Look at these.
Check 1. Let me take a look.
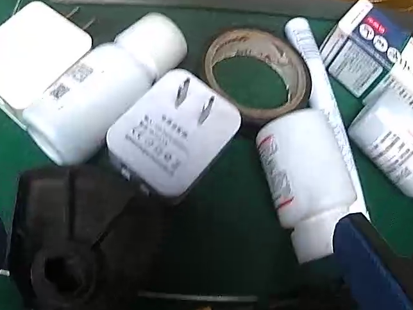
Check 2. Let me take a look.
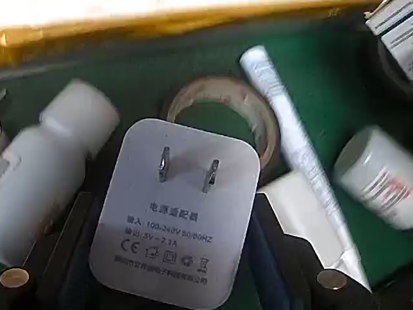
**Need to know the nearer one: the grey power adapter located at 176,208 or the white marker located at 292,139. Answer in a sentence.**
Looking at the grey power adapter located at 176,208 and the white marker located at 292,139, the camera sits closer to the grey power adapter.

